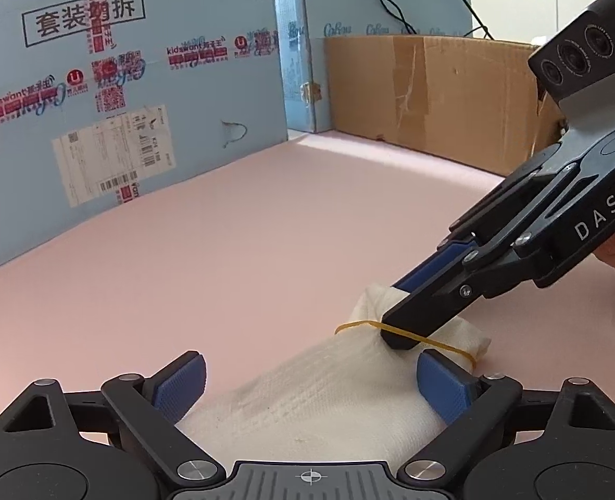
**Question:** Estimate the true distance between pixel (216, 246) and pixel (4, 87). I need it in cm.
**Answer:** 25.5 cm

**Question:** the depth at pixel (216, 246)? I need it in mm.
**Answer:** 279 mm

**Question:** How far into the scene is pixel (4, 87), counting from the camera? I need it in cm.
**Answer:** 24.7 cm

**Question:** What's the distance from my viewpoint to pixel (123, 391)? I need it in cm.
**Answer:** 8.5 cm

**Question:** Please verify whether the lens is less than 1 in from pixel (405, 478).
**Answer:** nope

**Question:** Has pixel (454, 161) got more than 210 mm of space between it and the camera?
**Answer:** yep

